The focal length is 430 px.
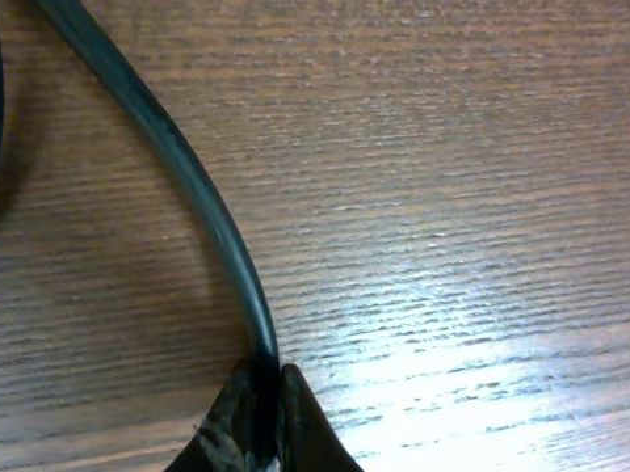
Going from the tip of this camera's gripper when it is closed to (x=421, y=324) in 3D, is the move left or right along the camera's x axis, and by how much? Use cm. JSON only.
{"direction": "right", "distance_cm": 3.6}

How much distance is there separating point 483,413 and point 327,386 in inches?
1.87

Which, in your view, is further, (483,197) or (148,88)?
(483,197)

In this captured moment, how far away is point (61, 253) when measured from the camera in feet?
0.264

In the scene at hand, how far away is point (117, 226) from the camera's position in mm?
83

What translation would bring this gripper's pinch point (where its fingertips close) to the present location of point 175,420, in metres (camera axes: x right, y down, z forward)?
(-0.022, 0.008, 0.000)

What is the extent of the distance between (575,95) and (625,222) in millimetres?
39

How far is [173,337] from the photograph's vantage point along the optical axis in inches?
3.58

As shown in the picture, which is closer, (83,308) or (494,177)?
(83,308)

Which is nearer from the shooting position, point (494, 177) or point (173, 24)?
point (173, 24)

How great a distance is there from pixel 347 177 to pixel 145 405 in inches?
2.68

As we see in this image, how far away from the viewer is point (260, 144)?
89mm

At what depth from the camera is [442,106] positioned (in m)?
0.101

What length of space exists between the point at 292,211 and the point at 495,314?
62 mm

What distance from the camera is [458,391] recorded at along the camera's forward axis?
0.383 feet

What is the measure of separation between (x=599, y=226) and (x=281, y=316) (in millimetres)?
89

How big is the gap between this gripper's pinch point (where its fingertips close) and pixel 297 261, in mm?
29

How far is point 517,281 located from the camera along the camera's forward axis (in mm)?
116

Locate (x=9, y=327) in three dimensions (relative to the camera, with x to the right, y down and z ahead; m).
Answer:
(-0.062, 0.019, 0.080)

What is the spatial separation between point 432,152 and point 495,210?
0.023 m

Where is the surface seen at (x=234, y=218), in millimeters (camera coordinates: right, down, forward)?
(-17, -4, 90)

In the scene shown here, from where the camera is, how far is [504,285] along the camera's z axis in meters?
0.115

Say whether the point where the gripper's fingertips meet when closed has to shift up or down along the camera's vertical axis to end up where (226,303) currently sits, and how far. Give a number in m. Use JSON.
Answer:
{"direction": "up", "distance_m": 0.019}

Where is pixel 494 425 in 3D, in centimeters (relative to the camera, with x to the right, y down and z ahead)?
(4.9, 5.3, 12.3)

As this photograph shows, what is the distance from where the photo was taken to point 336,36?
9.0cm
